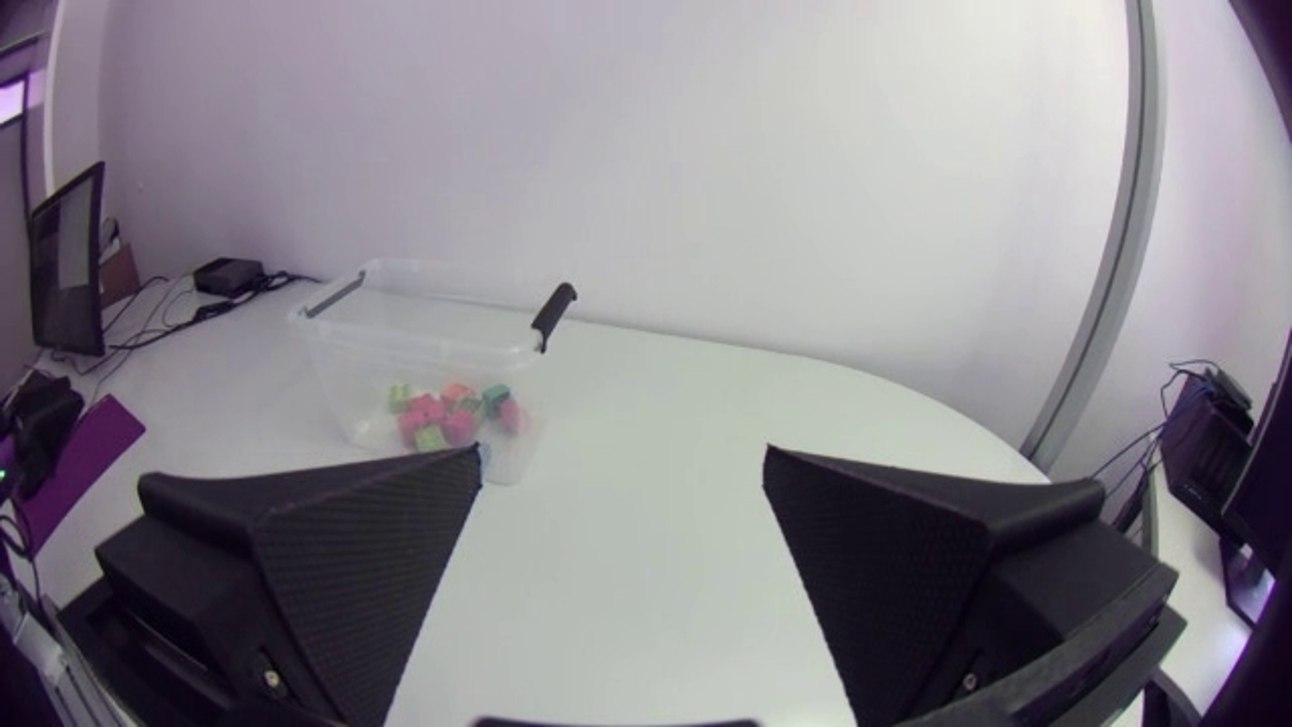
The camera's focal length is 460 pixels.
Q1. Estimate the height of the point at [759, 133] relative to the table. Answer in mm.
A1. It's 349 millimeters up.

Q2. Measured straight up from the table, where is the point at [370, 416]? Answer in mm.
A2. Its height is 58 millimeters.

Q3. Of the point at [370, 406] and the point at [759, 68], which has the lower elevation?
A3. The point at [370, 406] is lower.

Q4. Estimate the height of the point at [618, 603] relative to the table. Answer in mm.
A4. It's 0 millimeters up.

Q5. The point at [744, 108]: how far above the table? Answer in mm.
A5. It's 383 millimeters up.

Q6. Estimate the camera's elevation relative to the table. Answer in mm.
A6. The camera is at 360 millimeters.

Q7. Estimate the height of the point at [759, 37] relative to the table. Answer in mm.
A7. Its height is 493 millimeters.

